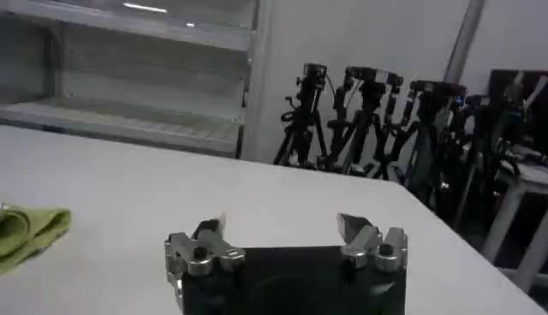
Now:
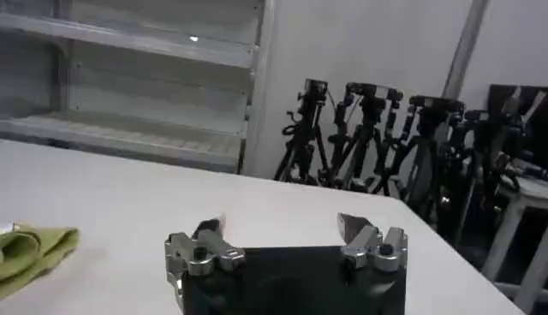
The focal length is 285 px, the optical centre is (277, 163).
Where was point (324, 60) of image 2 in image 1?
[323, 44]
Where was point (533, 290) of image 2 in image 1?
[530, 274]
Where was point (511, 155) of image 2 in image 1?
[511, 141]
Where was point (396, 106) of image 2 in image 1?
[397, 91]
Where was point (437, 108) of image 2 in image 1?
[438, 93]
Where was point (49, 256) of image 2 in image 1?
[40, 237]
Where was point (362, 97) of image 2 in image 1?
[362, 81]
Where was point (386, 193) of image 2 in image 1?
[386, 179]
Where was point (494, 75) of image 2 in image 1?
[496, 60]
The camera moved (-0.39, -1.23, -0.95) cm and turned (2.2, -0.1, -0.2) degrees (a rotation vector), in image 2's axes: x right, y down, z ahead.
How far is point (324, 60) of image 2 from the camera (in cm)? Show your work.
In image 1: (323, 44)
Lens distortion: small
Without the rotation = (323, 44) rotated by (-2.2, 0.1, 0.2) degrees = (323, 57)
Disparity in y = 57 - 60 = -3 px, too small to triangulate
Depth: about 150.8 cm
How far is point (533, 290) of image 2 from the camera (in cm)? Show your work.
In image 1: (530, 274)
Lens distortion: small
Without the rotation = (530, 274) rotated by (-2.2, 0.1, 0.2) degrees = (535, 288)
Disparity in x = 535 - 533 = 2 px, too small to triangulate
Depth: about 109.2 cm
